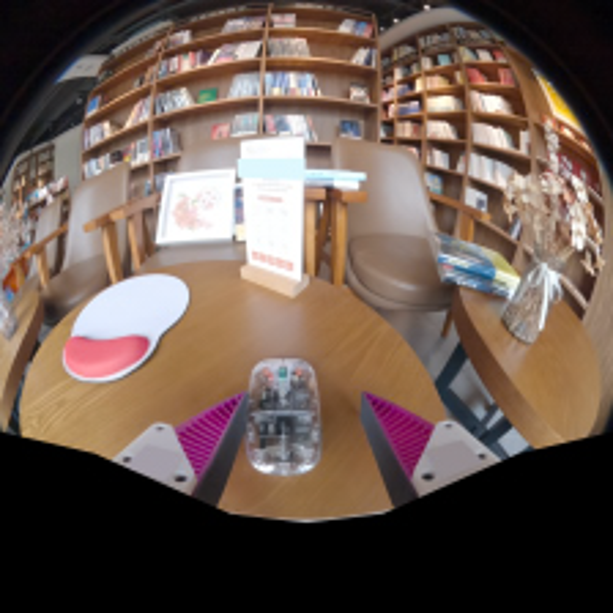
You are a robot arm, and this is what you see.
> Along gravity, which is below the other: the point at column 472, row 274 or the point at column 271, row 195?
point at column 472, row 274
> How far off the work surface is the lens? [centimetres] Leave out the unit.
19.7
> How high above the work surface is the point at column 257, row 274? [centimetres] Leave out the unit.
1.6
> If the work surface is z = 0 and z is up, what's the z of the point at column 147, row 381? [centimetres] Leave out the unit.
0.0
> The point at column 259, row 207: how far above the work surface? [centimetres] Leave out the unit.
12.0
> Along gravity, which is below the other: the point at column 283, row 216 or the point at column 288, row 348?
point at column 288, row 348
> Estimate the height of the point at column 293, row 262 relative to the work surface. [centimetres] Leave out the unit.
4.8
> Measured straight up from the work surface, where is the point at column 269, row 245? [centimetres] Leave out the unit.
6.3
